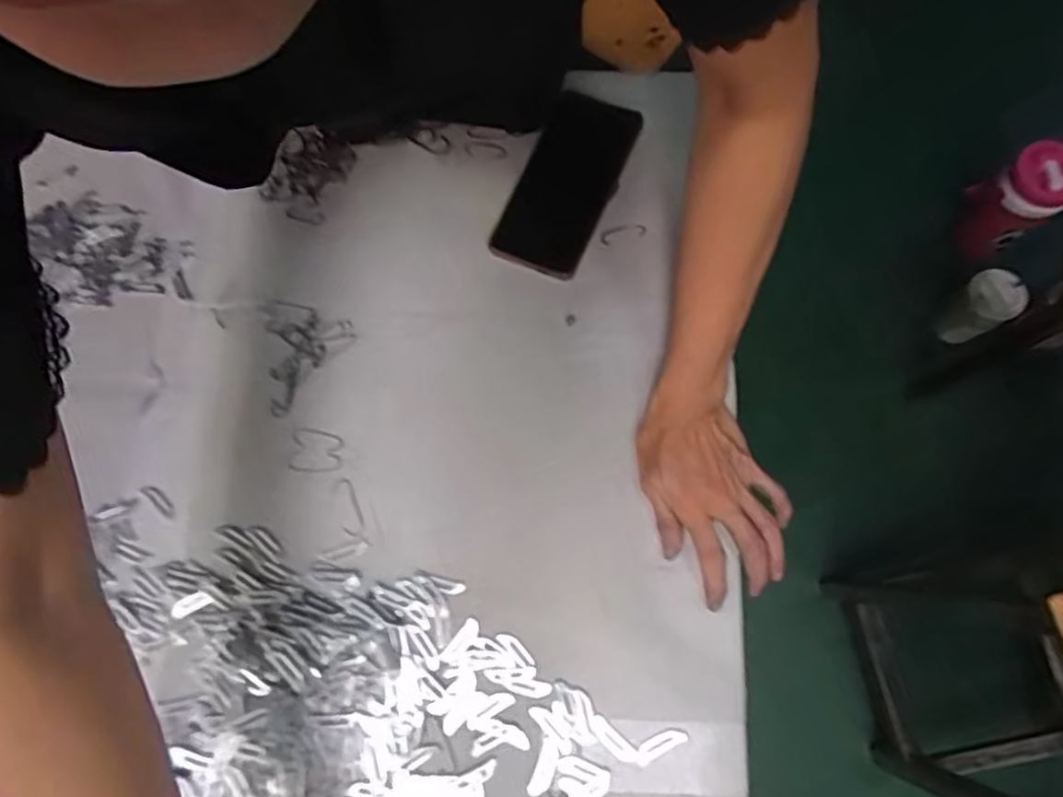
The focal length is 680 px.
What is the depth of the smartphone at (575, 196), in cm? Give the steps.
Edge pixels: (606, 102), (528, 267)
Real size parallel to the image plane: about 15.8 cm
Size in the image = sqrt((606 - 528)^2 + (267 - 102)^2) = 183 px
Depth = focal length * real size / size in the image = 680 * 15.8 / 183 = 58.7 cm
